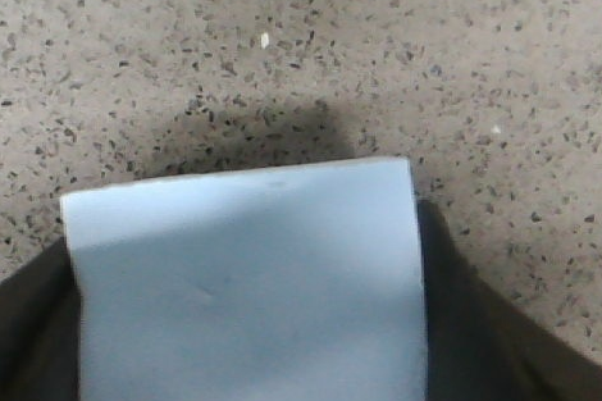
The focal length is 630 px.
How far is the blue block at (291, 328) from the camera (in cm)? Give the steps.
Physical size ≈ 5.6 cm
Edges: (81, 349), (426, 316)
Size in the image = √((426 − 81)² + (349 − 316)²) = 347 px
Depth = focal length × physical size / size in the image = 630 × 5.6 / 347 = 10.2 cm
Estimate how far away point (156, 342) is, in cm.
10.1
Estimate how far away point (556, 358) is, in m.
0.078
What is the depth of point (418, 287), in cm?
10.4
